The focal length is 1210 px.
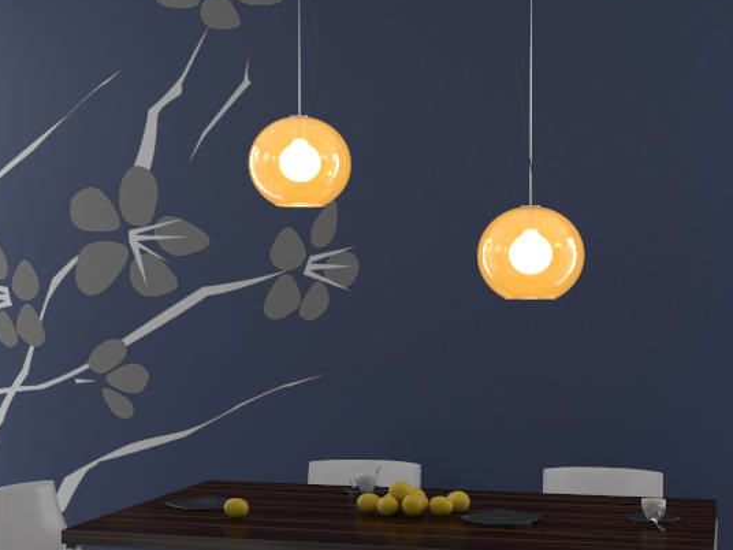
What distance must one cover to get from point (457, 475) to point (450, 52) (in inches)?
78.0

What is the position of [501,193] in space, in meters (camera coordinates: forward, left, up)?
(5.64, -0.63, 0.38)

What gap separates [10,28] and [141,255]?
1.38 metres

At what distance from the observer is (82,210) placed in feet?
20.6

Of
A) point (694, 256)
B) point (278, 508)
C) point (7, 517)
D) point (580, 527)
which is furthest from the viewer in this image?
point (694, 256)

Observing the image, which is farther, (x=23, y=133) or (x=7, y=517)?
(x=23, y=133)

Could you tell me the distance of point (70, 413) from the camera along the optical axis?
6.28 metres

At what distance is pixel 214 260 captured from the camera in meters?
6.06

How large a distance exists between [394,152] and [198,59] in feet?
3.64

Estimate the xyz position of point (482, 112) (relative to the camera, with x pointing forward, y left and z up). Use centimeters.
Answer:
(568, -54, 75)

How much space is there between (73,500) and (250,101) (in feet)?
7.31

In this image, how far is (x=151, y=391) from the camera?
6.15 metres

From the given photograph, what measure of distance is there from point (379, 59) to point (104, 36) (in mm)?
1452

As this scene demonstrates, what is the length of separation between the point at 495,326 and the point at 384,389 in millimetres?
618

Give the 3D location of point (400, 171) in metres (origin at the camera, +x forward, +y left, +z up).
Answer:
(5.79, -0.16, 0.49)

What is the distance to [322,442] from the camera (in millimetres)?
5874

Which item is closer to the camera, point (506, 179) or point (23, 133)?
point (506, 179)

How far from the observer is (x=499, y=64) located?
5.65 meters

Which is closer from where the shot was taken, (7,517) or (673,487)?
(7,517)

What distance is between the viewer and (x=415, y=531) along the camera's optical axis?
3.84 meters

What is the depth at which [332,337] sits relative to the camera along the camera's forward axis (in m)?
5.87

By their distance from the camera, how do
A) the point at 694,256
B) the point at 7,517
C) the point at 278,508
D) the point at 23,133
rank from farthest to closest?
the point at 23,133, the point at 694,256, the point at 7,517, the point at 278,508

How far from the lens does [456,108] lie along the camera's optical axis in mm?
5714
